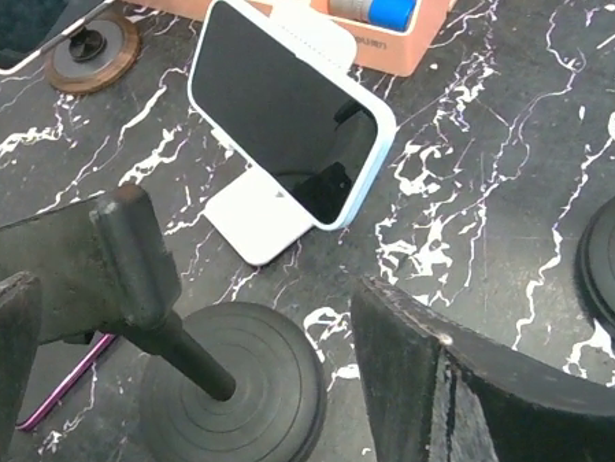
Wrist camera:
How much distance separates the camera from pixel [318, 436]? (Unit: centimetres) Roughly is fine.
About 34cm.
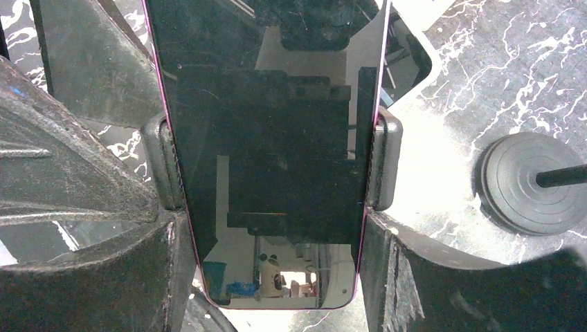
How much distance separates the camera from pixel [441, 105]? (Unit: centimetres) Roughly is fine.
About 35cm.
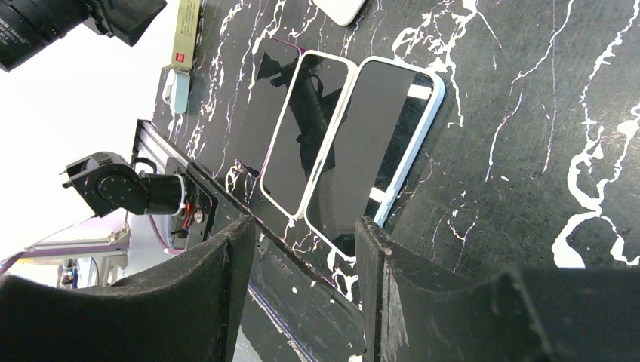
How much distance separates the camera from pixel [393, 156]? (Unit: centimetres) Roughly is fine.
About 23cm.
